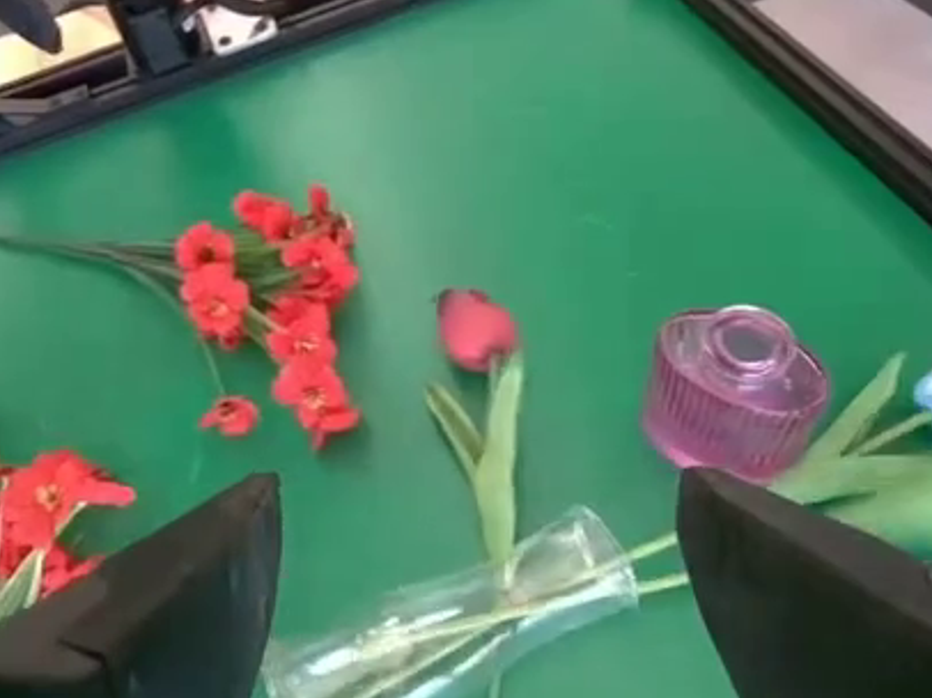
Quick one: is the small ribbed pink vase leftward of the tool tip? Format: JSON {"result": false}
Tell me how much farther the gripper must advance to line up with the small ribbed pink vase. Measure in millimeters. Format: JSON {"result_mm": 178}
